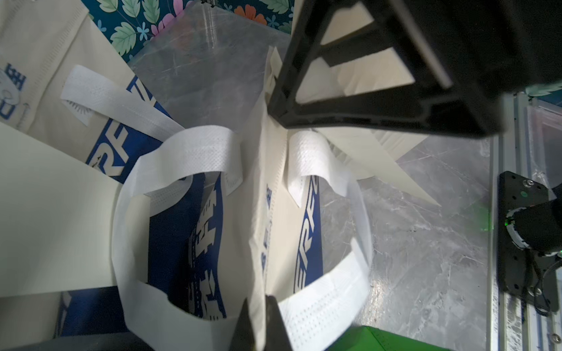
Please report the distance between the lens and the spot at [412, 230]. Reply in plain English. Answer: From the viewpoint of this photo, the spot at [412, 230] is 0.37 meters away.
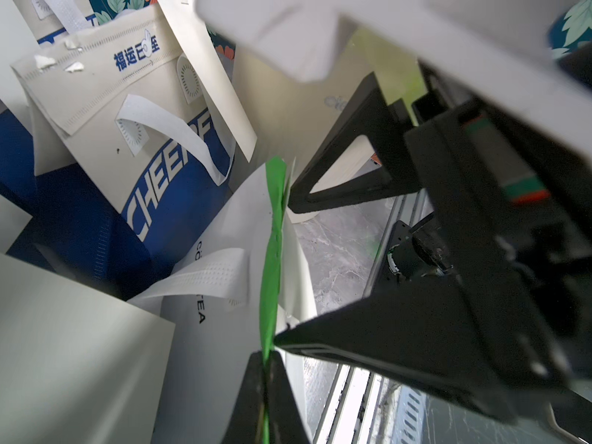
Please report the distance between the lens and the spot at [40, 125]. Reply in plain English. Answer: From the viewpoint of this photo, the spot at [40, 125] is 0.12 meters away.
